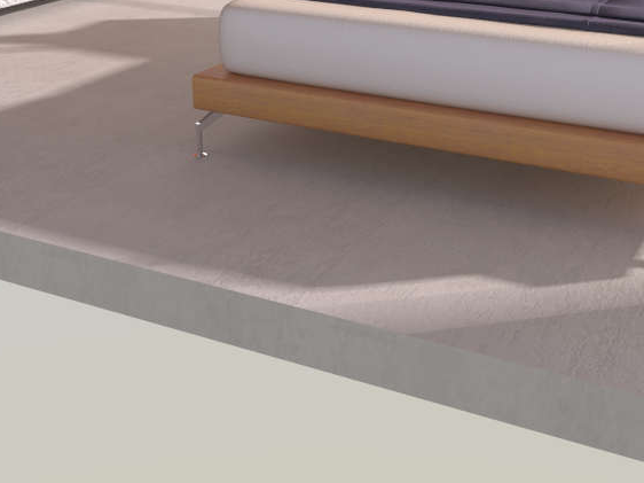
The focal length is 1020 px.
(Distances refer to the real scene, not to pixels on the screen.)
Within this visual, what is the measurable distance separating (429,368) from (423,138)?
0.98m

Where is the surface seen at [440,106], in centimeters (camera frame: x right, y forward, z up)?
(39, 331, 44)

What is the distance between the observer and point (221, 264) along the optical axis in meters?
2.94

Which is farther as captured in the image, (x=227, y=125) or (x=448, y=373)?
(x=227, y=125)

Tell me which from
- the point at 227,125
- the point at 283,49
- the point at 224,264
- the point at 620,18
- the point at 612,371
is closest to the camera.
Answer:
the point at 612,371

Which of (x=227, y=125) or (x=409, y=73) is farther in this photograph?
(x=227, y=125)

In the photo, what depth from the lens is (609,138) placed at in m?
3.02

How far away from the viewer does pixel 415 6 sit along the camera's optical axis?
11.2 ft

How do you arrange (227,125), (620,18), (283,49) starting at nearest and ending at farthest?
(620,18), (283,49), (227,125)

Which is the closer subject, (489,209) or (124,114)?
(489,209)

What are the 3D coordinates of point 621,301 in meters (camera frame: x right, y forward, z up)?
(0.81, 2.74, -0.16)

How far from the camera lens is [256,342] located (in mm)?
2824

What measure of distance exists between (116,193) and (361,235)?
0.89 metres

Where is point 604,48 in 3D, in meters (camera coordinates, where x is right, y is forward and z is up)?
(0.84, 2.99, 0.57)

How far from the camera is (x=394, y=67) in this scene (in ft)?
10.8

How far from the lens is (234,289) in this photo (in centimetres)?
280

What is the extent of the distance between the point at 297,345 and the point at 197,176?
1.04 metres

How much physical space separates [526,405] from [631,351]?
0.96 ft

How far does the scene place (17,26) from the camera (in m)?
5.69

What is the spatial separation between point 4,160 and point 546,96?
77.4 inches

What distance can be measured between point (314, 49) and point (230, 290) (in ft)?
3.35

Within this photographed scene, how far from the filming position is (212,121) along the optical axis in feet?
12.2

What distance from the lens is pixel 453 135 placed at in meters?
3.25
